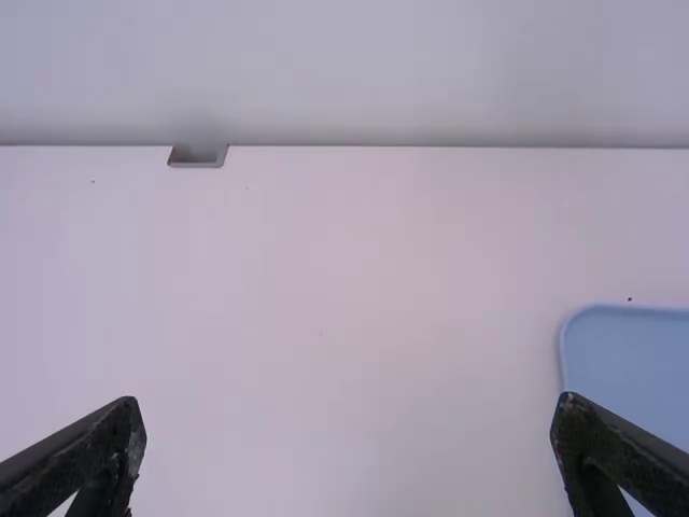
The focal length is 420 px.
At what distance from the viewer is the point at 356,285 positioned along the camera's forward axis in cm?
36.6

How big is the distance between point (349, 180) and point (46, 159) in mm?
354

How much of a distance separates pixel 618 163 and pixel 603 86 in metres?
0.074

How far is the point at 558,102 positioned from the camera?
0.402 meters

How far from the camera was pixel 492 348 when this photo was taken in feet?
1.078

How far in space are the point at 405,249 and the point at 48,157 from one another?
1.391ft

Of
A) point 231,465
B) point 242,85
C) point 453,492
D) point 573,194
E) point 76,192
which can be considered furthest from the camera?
point 76,192

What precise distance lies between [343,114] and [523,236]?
217mm

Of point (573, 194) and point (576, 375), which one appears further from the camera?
point (573, 194)

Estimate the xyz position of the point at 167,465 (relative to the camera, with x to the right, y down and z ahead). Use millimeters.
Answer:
(-132, 150, 310)

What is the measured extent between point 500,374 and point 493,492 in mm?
81

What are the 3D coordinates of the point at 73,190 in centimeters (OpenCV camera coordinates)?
(-29.6, -8.0, 45.5)

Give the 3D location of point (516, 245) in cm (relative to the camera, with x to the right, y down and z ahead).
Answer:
(15.0, -1.6, 37.0)

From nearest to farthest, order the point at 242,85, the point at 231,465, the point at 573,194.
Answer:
the point at 231,465 < the point at 573,194 < the point at 242,85

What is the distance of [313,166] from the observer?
43.8cm

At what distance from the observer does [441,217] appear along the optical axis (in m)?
0.393

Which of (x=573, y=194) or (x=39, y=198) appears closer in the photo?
(x=573, y=194)

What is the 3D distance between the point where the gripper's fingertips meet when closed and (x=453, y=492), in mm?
236

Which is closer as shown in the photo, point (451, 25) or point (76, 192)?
point (451, 25)

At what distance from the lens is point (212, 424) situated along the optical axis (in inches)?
12.64

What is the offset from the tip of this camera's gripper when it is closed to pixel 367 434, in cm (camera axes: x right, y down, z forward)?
(1.5, 9.0, 21.3)

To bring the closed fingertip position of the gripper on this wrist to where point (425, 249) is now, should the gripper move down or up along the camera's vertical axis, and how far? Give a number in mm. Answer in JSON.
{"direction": "up", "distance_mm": 47}

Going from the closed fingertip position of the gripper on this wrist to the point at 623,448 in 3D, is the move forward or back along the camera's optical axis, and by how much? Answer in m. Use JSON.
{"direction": "back", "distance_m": 0.024}

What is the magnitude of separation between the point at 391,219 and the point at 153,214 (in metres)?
0.240

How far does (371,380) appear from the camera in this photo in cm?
32.6

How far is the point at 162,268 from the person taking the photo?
0.394m

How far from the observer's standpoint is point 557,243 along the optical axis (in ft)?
1.204
